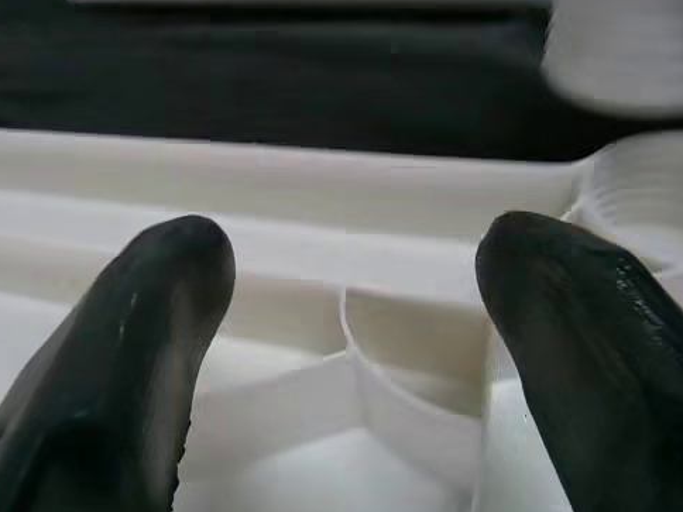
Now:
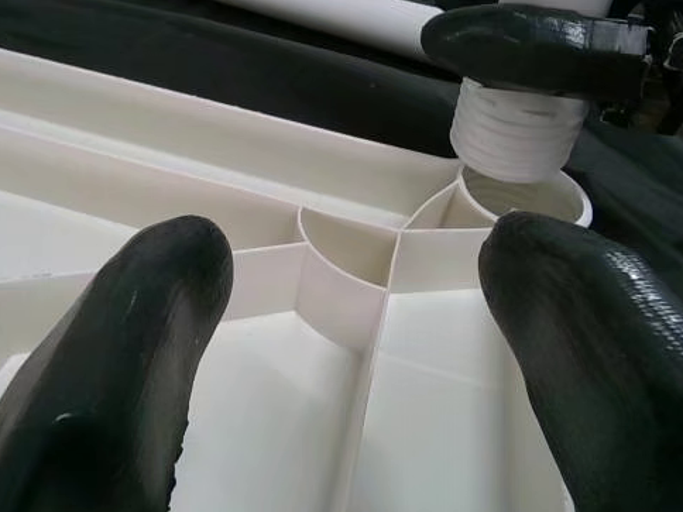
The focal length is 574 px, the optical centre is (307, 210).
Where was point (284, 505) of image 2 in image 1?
out of view
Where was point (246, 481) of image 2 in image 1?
out of view
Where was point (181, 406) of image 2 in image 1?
on the gripper
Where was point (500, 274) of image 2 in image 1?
on the gripper
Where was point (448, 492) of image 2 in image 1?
out of view
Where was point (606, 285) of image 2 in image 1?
on the gripper
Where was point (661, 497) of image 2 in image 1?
on the gripper
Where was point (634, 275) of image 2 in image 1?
on the gripper
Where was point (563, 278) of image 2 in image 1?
on the gripper
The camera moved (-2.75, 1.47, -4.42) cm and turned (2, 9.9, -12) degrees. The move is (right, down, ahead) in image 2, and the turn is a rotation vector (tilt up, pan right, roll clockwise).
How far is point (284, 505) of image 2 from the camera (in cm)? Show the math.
Match in image 1: out of view, so can't triangulate
Depth by eye ≈ 13.7 cm
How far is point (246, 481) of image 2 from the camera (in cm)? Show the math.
Match in image 1: out of view, so can't triangulate
Depth by eye ≈ 14.1 cm
